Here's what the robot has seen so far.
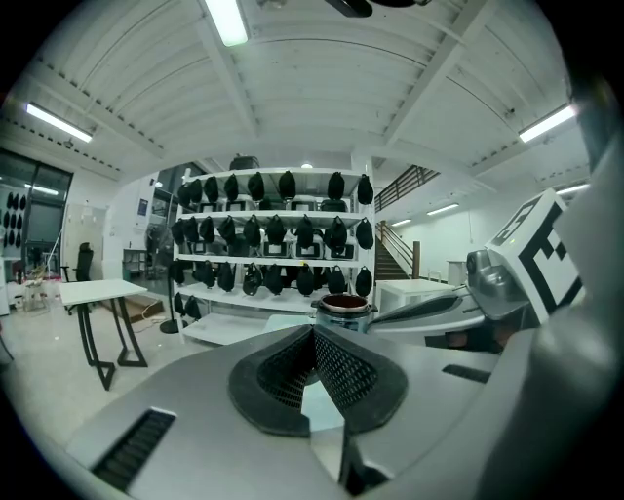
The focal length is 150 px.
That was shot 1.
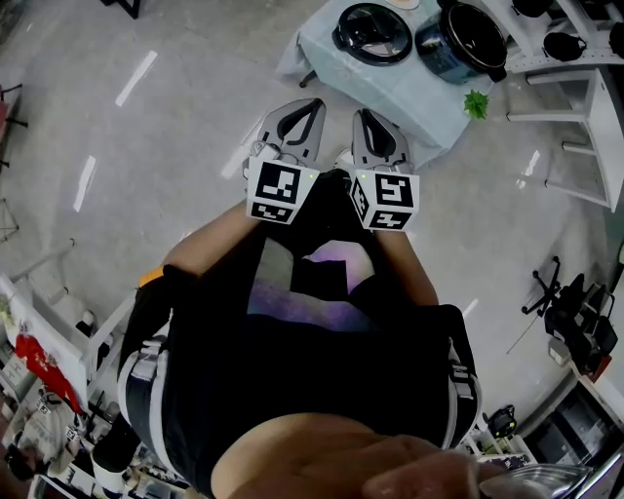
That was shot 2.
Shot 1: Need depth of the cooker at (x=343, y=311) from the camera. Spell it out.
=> fifty-six centimetres
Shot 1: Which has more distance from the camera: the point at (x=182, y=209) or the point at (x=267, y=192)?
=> the point at (x=267, y=192)
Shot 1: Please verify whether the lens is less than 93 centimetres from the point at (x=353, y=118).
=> no
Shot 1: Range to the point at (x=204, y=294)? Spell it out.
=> one hundred twenty-four centimetres
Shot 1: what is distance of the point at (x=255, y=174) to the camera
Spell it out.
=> one hundred nineteen centimetres
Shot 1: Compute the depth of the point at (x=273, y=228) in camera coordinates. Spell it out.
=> one hundred sixteen centimetres
